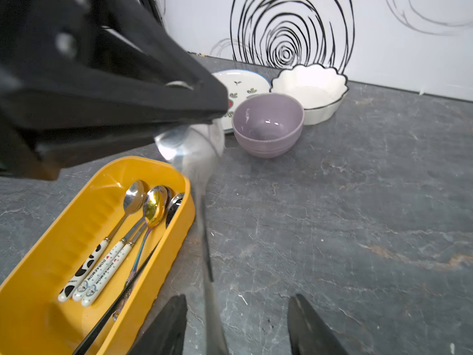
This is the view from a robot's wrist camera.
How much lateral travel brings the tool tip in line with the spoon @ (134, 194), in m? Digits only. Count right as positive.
-0.169
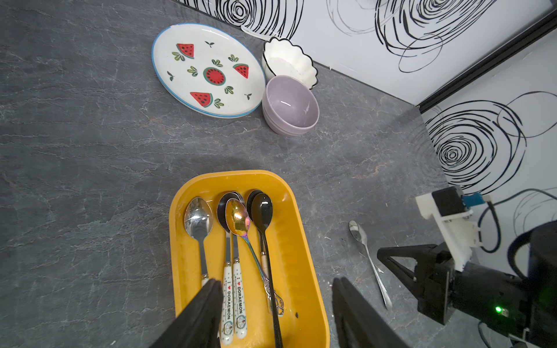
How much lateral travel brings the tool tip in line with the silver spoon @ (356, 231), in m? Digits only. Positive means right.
0.167
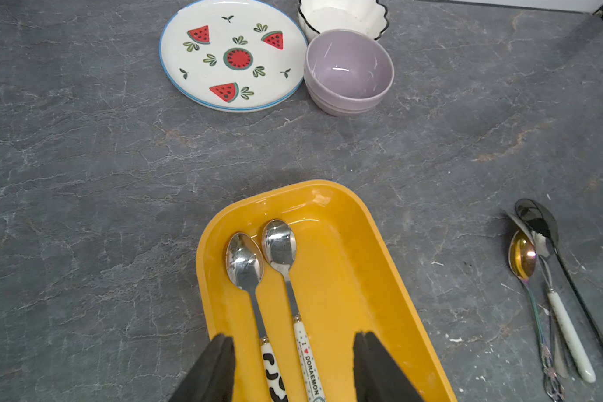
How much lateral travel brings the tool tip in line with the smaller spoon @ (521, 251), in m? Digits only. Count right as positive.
0.269
